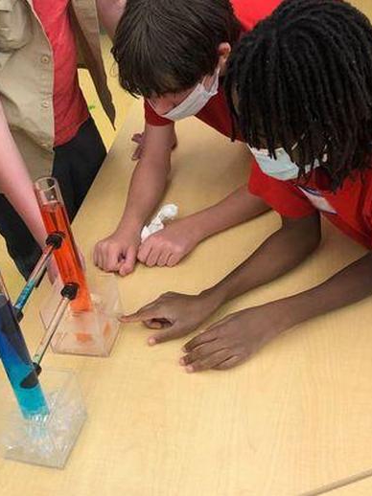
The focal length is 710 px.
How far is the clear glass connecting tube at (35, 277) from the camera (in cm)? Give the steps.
Edges: (59, 233), (16, 317)
True span ≈ 12.5 cm
Span in pixels = √((59 - 16)² + (317 - 233)²) = 94 px
Depth = focal length · true span / span in pixels = 710 · 12.5 / 94 = 94.4 cm
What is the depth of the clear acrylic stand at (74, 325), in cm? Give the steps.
Edges: (89, 273), (89, 356)
True span ≈ 12.8 cm
Span in pixels = 356 - 273 = 83 px
Depth = focal length · true span / span in pixels = 710 · 12.8 / 83 = 109.5 cm
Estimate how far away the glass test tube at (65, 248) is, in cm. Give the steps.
Edges: (42, 178), (82, 312)
True span ≈ 19.9 cm
Span in pixels = √((82 - 42)² + (312 - 178)²) = 140 px
Depth = focal length · true span / span in pixels = 710 · 19.9 / 140 = 100.9 cm
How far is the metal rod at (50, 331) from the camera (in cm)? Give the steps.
Edges: (73, 282), (27, 388)
True span ≈ 15.5 cm
Span in pixels = √((73 - 27)² + (388 - 282)²) = 116 px
Depth = focal length · true span / span in pixels = 710 · 15.5 / 116 = 94.9 cm
